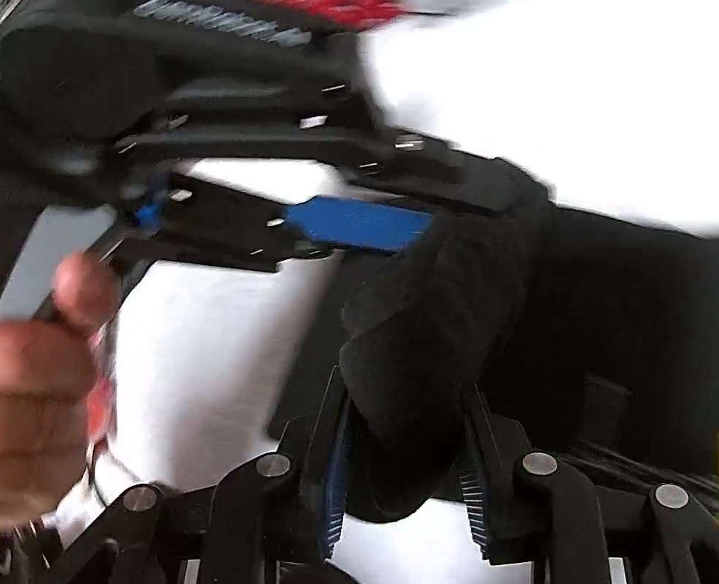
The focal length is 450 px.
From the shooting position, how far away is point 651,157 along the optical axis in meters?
0.185

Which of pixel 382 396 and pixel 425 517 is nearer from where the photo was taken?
pixel 382 396

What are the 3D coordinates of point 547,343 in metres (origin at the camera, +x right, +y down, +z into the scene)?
(0.082, 0.024, 0.183)

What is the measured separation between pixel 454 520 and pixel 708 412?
0.122 meters

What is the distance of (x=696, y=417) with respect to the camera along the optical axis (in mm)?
131

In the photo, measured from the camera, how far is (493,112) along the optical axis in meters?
0.276

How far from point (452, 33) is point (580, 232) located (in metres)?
0.286

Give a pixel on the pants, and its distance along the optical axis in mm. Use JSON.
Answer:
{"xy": [640, 316], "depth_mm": 162}

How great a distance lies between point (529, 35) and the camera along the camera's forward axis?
0.963ft

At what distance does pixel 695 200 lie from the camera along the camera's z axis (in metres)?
0.162

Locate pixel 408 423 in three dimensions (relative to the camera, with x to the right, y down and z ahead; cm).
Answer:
(1.1, 3.1, 10.0)

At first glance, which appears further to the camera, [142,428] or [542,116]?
[142,428]

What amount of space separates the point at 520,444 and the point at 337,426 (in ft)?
0.130

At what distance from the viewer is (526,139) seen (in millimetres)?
245

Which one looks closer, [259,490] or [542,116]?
[259,490]

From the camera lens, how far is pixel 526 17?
1.013 ft

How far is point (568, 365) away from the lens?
0.571ft

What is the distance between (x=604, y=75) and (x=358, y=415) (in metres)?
0.256
